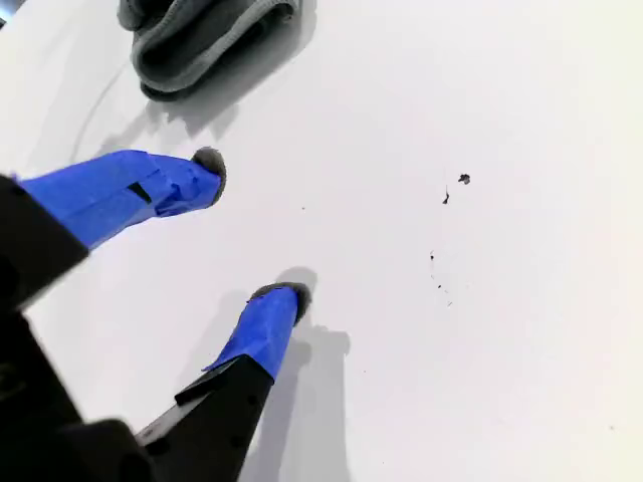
[request] Verify: the point at (357, 175) has smaller depth from the camera than the point at (589, 360). Reply YES or NO.
[reply] NO
[request] Verify: the point at (581, 444) has smaller depth from the camera than the point at (286, 61). Reply YES or NO.
[reply] YES
[request] Verify: the point at (566, 330) has smaller depth from the camera than the point at (164, 235). Reply YES or NO.
[reply] YES
[request] Estimate the camera's range to the point at (621, 110). Report lengths in m. Round it.
[reply] 0.13 metres
